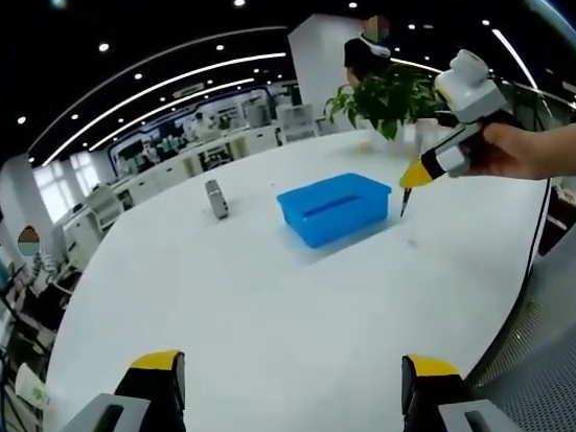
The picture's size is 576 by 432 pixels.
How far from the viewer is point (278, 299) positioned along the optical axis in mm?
255

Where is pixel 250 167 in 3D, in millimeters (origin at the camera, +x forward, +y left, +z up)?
(873, 151, 197)

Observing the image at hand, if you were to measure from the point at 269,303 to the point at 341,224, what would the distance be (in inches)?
6.27

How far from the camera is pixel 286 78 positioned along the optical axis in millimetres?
5076

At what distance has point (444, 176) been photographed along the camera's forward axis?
48.0 centimetres

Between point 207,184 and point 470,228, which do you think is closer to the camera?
point 470,228

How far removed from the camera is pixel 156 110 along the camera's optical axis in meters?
4.313

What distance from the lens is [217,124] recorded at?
4.865 meters

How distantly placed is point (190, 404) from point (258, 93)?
232.78 inches

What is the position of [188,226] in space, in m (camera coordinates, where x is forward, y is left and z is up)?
(0.513, 0.248, -0.020)

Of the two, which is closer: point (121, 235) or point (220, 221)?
point (220, 221)

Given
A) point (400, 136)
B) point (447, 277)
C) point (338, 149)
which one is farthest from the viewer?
point (338, 149)

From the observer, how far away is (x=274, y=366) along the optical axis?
6.97 inches

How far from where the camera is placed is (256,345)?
0.664ft

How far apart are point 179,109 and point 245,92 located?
5.444ft

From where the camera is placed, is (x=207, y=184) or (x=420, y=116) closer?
(x=207, y=184)

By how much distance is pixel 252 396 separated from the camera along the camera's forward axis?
15.0 cm

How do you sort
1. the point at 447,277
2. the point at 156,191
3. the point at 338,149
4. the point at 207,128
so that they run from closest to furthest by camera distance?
1. the point at 447,277
2. the point at 338,149
3. the point at 156,191
4. the point at 207,128

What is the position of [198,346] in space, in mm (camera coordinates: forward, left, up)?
(210, 108, -148)

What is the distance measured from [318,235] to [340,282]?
0.274ft

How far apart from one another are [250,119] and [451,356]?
3.527 m

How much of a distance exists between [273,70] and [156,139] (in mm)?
3346

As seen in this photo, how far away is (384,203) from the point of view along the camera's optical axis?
1.133ft
